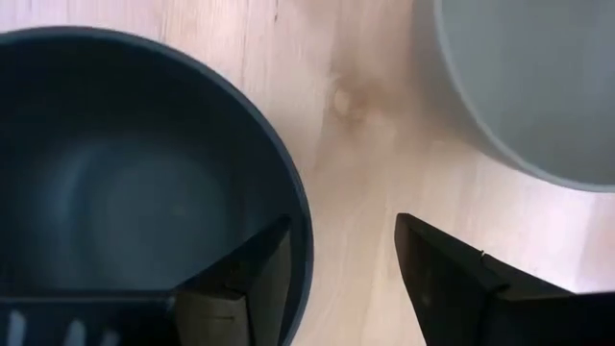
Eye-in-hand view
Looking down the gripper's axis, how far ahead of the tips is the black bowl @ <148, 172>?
6.4cm.
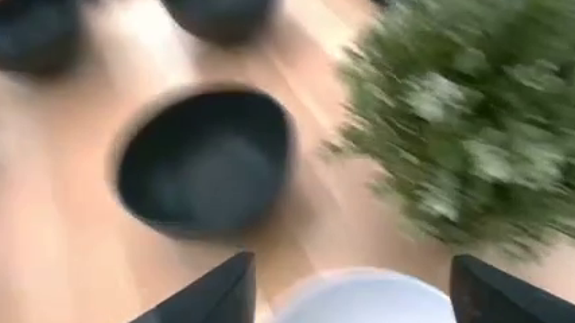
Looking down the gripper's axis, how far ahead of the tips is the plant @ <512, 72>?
11.4cm.
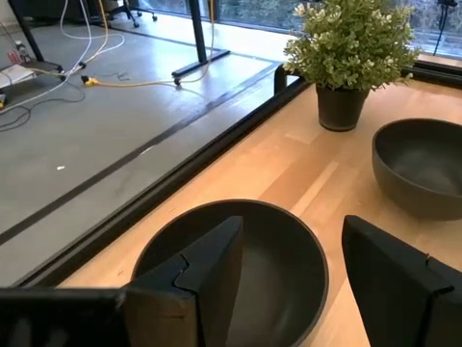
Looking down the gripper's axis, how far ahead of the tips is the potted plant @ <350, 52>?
34.4cm.
